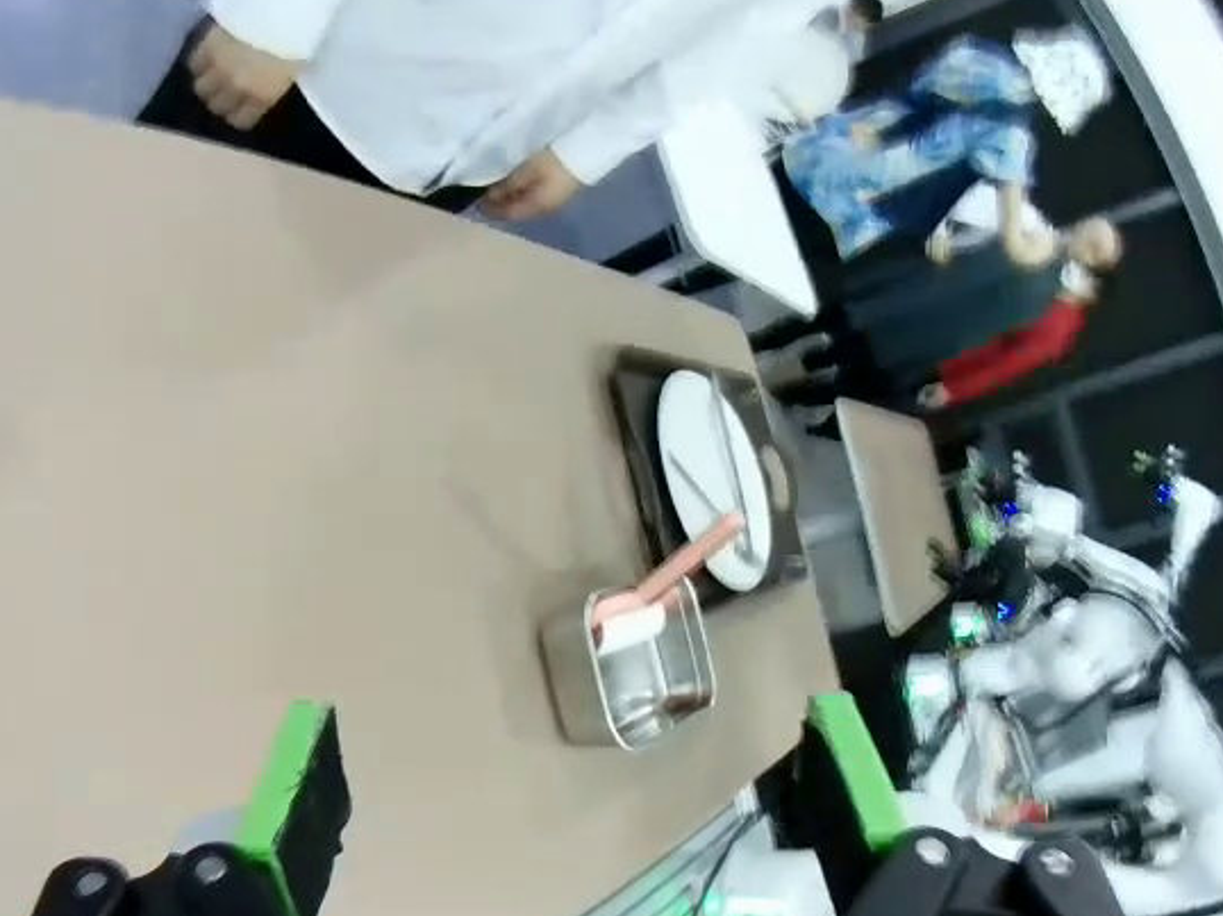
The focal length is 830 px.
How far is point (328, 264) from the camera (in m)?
0.565
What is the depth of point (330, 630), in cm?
48.5
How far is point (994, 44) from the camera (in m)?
3.702
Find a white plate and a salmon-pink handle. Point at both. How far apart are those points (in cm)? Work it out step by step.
White plate: pixel (689, 437), depth ≈ 92.7 cm
Salmon-pink handle: pixel (685, 562), depth ≈ 63.1 cm
Gap across the image ≈ 12.6 cm
Depth gap = 92.7 - 63.1 = 29.6 cm
Distance = √(gap across the image² + depth gap²) = √(12.6² + 29.6²) = 32.2 cm
